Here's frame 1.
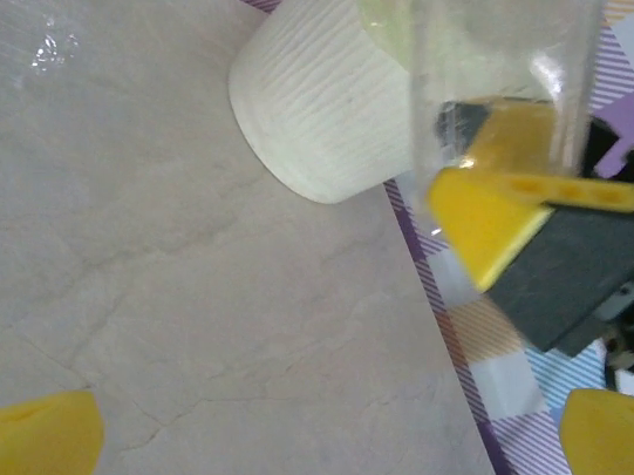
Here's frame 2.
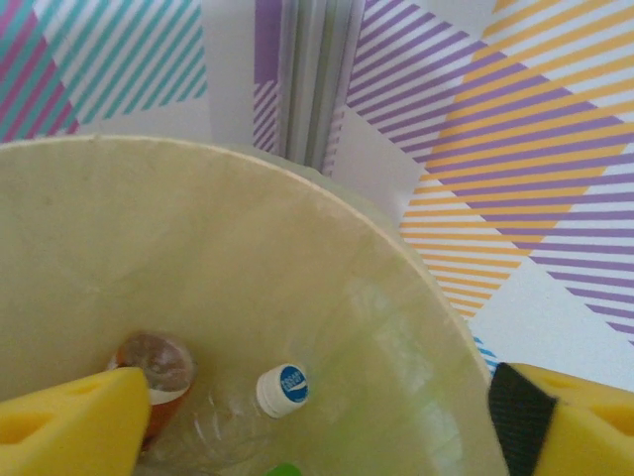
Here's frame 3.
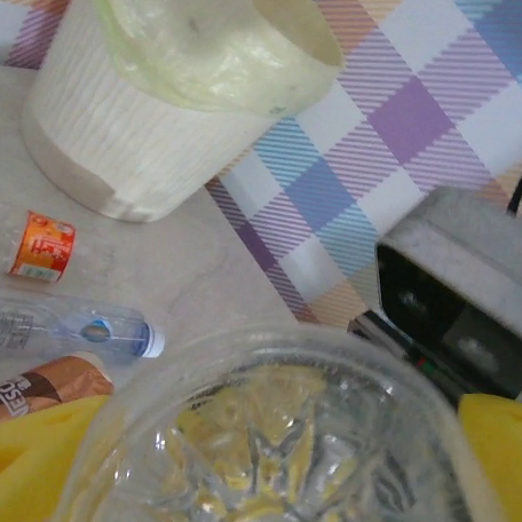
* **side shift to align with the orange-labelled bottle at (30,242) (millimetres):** 221 left
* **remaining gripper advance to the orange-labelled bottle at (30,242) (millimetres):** 283
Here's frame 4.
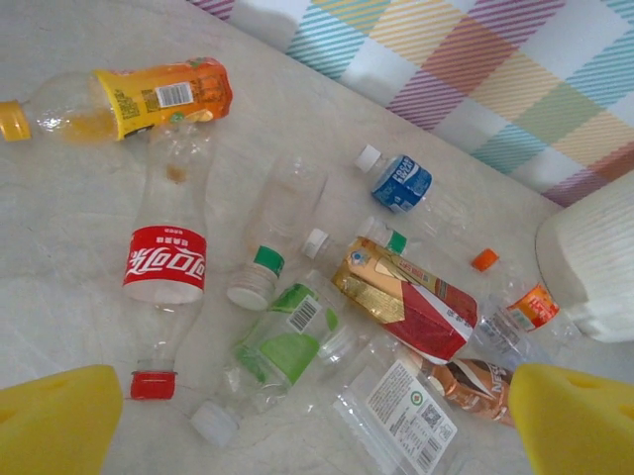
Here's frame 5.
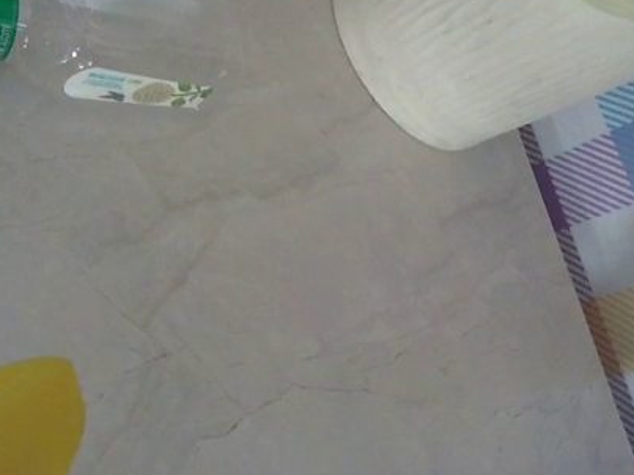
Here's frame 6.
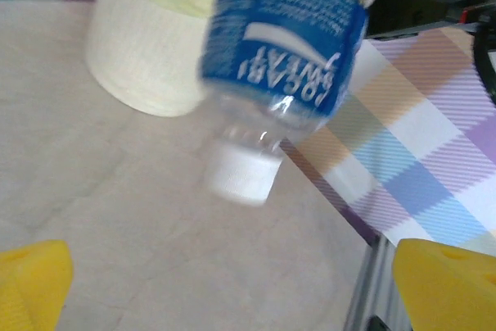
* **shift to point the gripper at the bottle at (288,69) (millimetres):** 21 right; 43 up
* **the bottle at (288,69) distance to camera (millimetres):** 116
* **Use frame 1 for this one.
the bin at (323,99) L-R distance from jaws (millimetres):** 3 left
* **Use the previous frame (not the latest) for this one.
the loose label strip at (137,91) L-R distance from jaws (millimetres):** 131 left
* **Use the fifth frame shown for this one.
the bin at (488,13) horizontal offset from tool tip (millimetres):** 75 right
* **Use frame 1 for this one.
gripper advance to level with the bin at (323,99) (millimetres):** 373
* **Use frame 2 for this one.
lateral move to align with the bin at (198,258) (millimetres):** 67 left
